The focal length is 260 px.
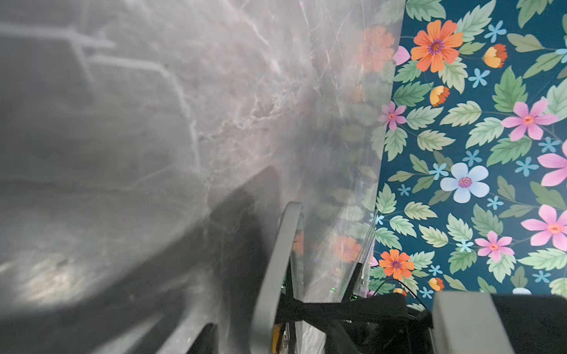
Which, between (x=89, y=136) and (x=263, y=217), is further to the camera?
(x=263, y=217)

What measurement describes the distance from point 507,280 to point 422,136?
374 mm

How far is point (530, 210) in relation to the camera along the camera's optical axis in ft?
1.803

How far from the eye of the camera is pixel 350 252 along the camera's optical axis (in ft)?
1.389

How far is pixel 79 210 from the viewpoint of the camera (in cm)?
6.0

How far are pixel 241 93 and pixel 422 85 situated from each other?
0.590 metres

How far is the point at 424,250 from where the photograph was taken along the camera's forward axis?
67.7cm

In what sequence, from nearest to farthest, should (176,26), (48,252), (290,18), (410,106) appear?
1. (48,252)
2. (176,26)
3. (290,18)
4. (410,106)

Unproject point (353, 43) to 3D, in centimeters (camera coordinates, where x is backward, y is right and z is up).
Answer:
(-24.5, 6.4, 11.4)

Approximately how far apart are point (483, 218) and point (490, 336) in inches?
24.57

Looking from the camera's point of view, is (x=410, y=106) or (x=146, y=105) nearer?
(x=146, y=105)

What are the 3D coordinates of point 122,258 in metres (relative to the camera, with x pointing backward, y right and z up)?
(-0.071, -0.047, -0.022)

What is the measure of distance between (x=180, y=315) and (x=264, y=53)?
11.0cm

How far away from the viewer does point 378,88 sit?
0.392m

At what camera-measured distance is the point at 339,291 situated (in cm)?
39.5

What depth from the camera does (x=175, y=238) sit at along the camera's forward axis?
8.8 cm

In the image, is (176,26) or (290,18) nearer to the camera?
(176,26)

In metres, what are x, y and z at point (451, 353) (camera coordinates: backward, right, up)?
(-0.097, 0.065, -0.064)

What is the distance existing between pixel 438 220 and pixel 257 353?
2.231ft

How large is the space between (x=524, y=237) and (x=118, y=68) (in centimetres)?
76.9

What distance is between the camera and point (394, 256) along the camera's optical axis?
2.355 feet

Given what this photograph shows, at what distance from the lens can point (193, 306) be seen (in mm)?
101

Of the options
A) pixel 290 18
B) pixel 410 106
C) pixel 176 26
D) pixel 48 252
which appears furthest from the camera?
pixel 410 106
